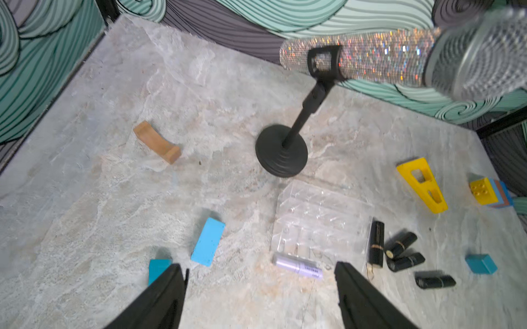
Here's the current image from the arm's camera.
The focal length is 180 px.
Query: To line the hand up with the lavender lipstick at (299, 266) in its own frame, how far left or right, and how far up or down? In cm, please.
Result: Right 6.4 cm and down 17.7 cm.
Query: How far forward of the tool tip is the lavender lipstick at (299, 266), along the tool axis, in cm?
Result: 13.4 cm.
